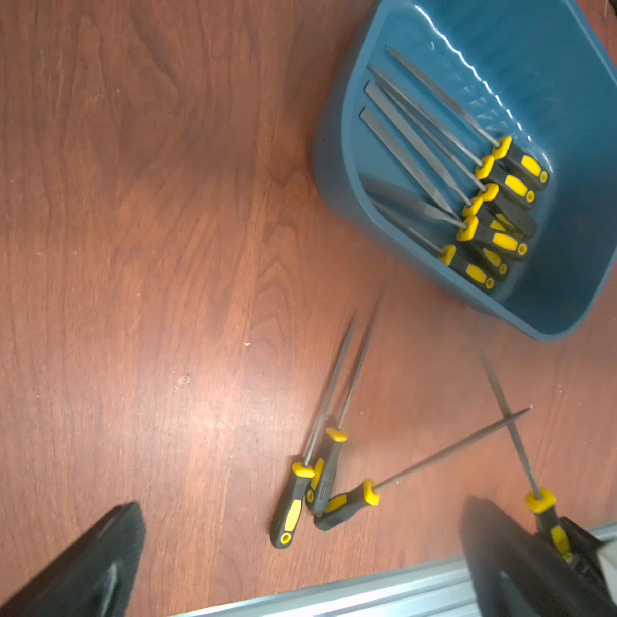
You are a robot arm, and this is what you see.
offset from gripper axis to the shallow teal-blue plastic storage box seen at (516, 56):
Right by 14.2 cm and up by 12.8 cm
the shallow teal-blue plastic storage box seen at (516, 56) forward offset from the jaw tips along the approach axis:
21.9 cm
